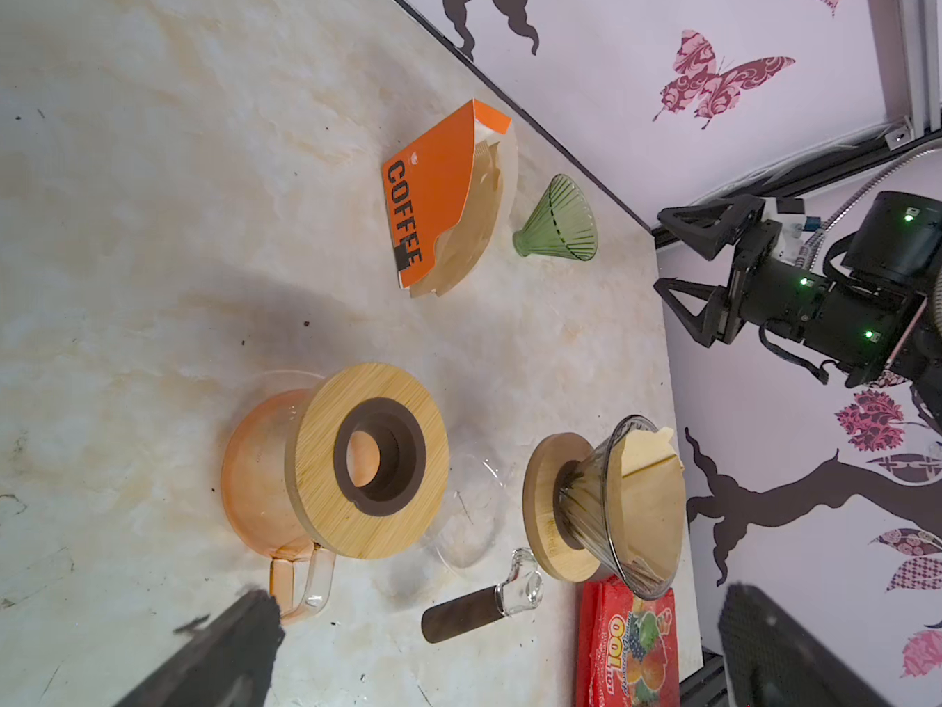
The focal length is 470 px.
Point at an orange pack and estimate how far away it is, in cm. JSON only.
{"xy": [450, 179], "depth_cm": 37.6}
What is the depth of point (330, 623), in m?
0.320
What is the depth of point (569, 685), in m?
0.485
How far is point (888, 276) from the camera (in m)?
0.351
